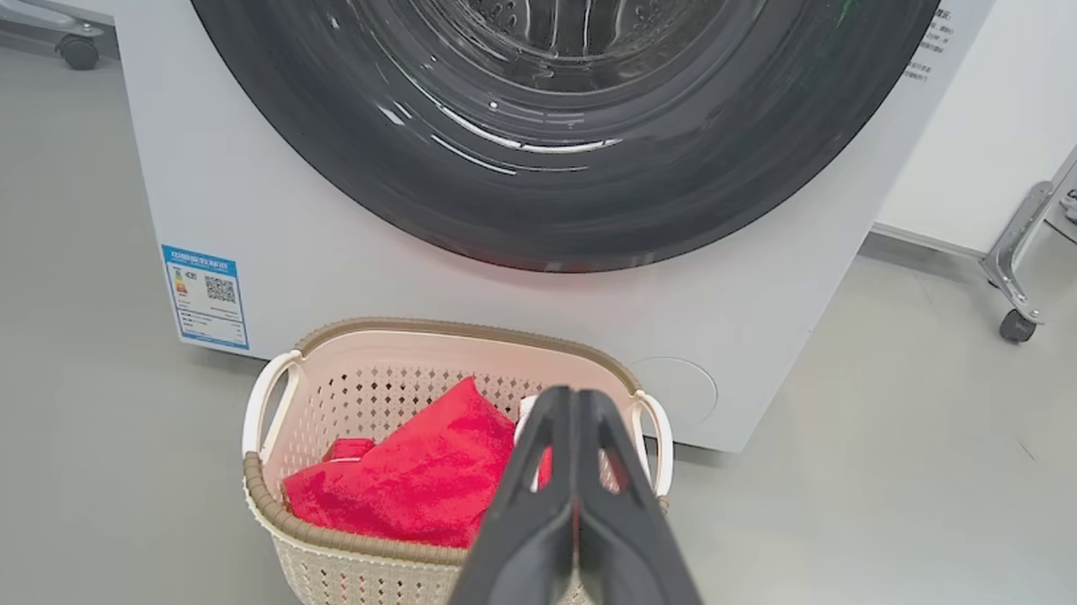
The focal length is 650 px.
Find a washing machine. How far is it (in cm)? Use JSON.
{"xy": [541, 70], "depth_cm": 45.3}
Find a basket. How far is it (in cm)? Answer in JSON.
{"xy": [365, 374], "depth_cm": 47.8}
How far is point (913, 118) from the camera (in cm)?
42.9
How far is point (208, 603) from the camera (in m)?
0.41
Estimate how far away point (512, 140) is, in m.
0.44
